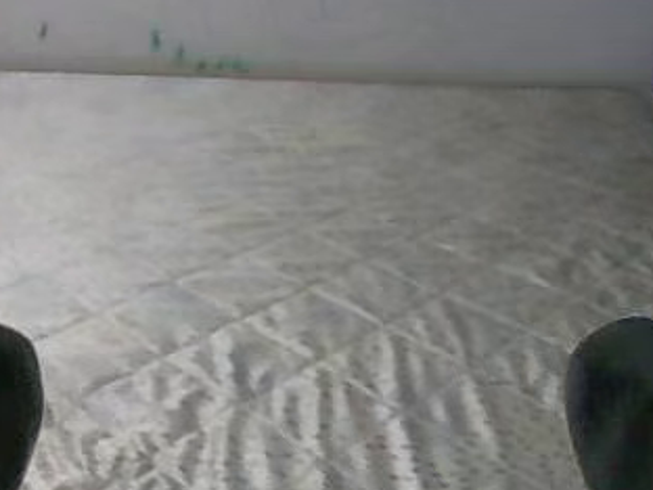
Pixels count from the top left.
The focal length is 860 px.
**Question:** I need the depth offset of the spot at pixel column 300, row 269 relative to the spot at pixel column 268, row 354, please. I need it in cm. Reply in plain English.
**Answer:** Along the optical axis, the spot at pixel column 300, row 269 is offset behind the spot at pixel column 268, row 354 by 13.1 cm.

